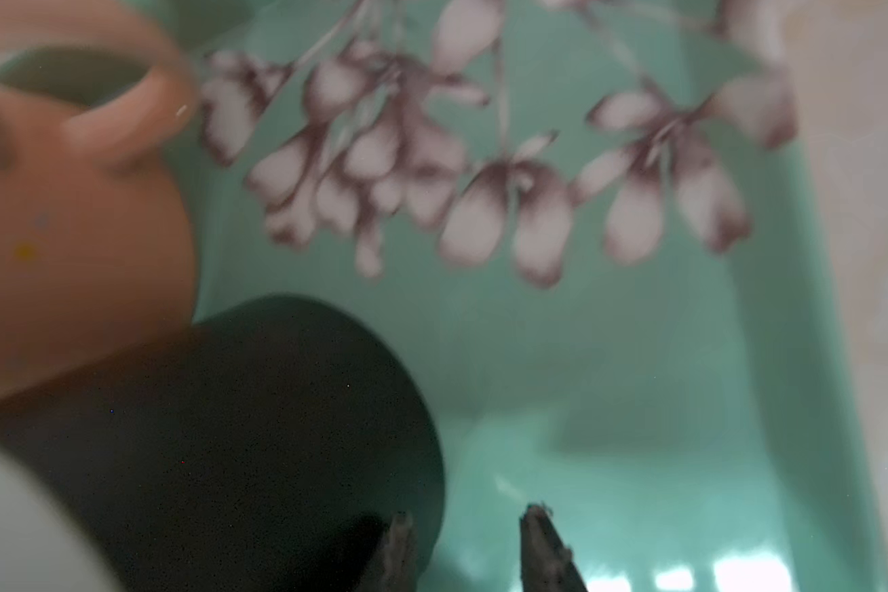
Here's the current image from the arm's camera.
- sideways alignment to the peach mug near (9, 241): 9.4 cm left
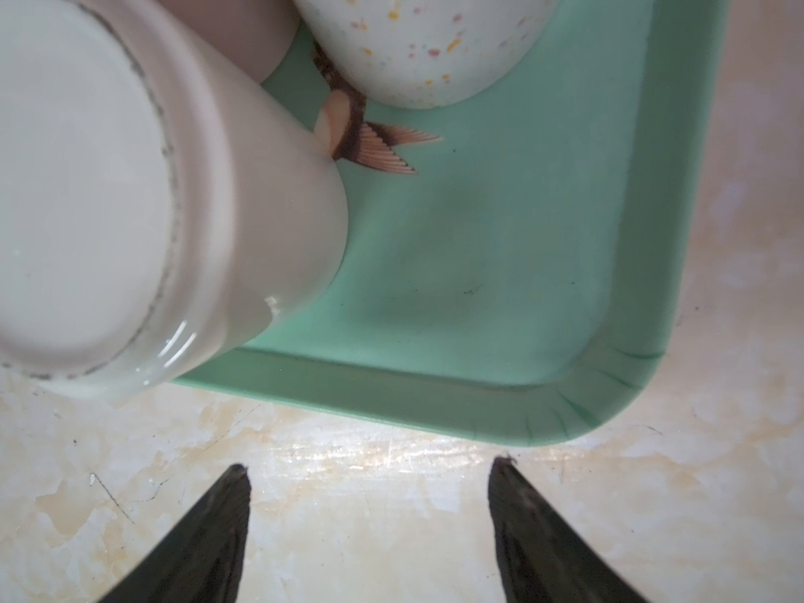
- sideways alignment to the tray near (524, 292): 5.8 cm right
